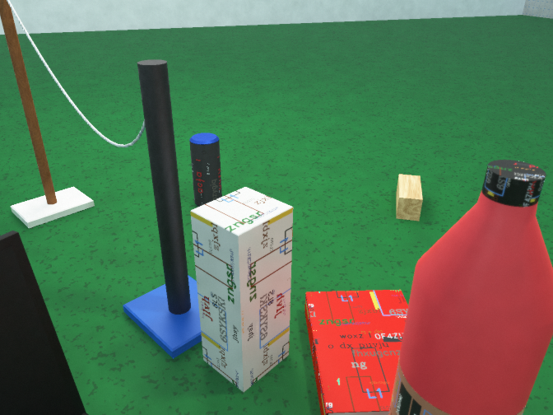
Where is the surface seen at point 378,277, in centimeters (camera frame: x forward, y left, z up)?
(69.2, -15.1, -10.4)

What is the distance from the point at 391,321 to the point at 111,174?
2.323 feet

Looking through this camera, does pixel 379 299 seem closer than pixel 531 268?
No

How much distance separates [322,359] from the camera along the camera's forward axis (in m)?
0.503

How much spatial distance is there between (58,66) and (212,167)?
1564mm

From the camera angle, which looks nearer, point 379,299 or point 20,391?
point 20,391

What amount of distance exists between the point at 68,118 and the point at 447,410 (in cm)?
135.0

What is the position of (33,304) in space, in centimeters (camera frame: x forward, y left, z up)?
(40.7, 21.4, -8.5)

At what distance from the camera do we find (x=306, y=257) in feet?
2.414

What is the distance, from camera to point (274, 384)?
20.27 inches

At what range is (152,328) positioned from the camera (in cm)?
56.8

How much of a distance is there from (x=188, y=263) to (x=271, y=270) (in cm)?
28.3

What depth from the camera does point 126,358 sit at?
0.545 meters

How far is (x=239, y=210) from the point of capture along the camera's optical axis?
1.478 ft

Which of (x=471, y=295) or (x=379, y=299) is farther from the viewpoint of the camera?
(x=379, y=299)

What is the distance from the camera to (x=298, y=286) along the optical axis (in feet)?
2.200

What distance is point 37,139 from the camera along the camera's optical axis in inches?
31.30
